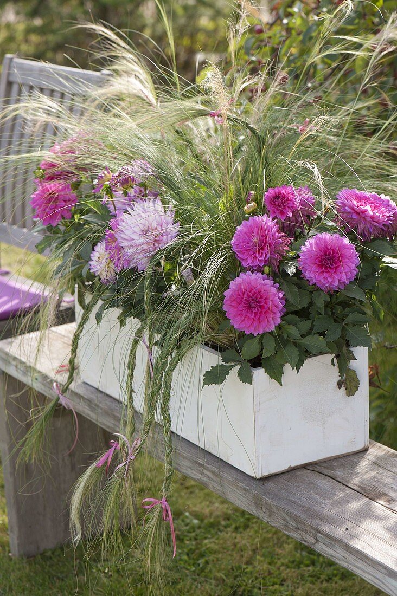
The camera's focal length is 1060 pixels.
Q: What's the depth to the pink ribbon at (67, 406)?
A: 191.5cm
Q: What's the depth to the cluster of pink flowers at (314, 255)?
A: 154.6cm
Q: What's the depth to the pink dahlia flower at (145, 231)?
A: 163.2cm
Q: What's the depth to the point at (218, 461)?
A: 164.8cm
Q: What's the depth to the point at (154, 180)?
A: 175.5cm
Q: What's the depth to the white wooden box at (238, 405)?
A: 158.6cm
